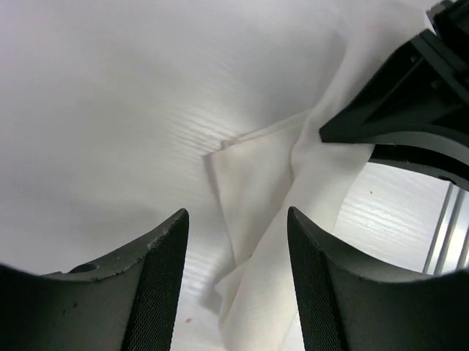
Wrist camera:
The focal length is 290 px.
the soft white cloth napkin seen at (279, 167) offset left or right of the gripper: Right: 33 millimetres
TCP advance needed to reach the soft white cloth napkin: 62 millimetres
